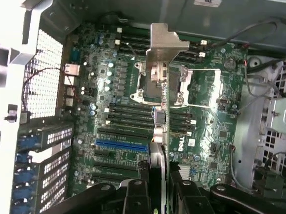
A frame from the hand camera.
### What is the direct line distance between the surface at x=157, y=156 and the dull silver metal bracket at pixel x=164, y=46?
(a) 29.6 cm
(b) 58.0 cm
(c) 7.7 cm
(d) 15.1 cm
(c) 7.7 cm

### Looking at this photo, what's the depth of the dull silver metal bracket at pixel x=164, y=46?
(a) 7.0 cm
(b) 11.9 cm
(b) 11.9 cm

### Looking at this photo, is the surface at x=182, y=160 or the surface at x=139, y=204 farther from where the picture was taken?
(a) the surface at x=182, y=160
(b) the surface at x=139, y=204
(a) the surface at x=182, y=160

### I'm trying to figure out how much farther back the surface at x=152, y=92 is than the surface at x=157, y=156. Any idea?
(a) 20.0 cm
(b) 9.8 cm
(c) 4.8 cm
(a) 20.0 cm

### How far back from the lens is the surface at x=16, y=60?
(a) 20.2 cm
(b) 10.5 cm
(a) 20.2 cm

### How far from the camera would you say the surface at x=149, y=135 is?
(a) 54.4 cm
(b) 34.3 cm
(b) 34.3 cm

### How far does the surface at x=158, y=195 lie from the point of view of this shot?
(a) 12.9 cm
(b) 6.7 cm
(a) 12.9 cm

